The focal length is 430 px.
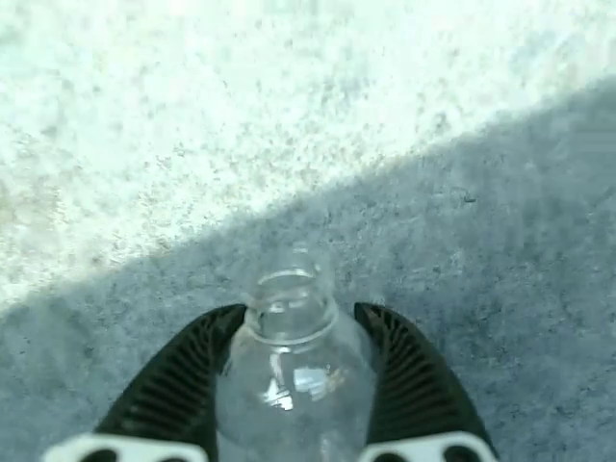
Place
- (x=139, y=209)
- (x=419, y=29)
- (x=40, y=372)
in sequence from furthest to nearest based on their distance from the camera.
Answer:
(x=40, y=372) → (x=139, y=209) → (x=419, y=29)

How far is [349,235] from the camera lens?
0.547ft

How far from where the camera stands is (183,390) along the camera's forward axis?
0.294ft

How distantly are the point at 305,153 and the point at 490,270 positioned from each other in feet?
0.282

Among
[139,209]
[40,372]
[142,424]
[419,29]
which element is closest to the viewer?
[142,424]

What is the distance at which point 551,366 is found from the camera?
185mm

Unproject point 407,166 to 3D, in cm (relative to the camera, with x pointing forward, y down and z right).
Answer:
(15.8, -2.4, 3.2)

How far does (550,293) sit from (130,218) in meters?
0.167

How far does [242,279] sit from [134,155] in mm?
61

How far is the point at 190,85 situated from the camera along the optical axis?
14.9 cm

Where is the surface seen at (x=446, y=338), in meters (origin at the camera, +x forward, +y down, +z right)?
(0.181, 0.044, 0.053)

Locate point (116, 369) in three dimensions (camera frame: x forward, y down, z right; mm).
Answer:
(184, 58, -85)

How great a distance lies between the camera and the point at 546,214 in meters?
0.164

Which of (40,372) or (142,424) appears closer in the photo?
(142,424)

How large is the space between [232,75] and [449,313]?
12.3cm

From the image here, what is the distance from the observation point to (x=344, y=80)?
0.148 metres

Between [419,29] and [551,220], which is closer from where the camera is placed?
[419,29]

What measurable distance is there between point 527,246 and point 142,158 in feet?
0.487

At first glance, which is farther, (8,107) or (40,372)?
(40,372)

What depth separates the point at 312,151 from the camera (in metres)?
0.156

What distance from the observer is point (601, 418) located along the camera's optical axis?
7.58 inches

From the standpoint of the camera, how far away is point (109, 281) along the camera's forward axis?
0.172m

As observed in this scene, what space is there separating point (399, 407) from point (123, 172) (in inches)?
4.98
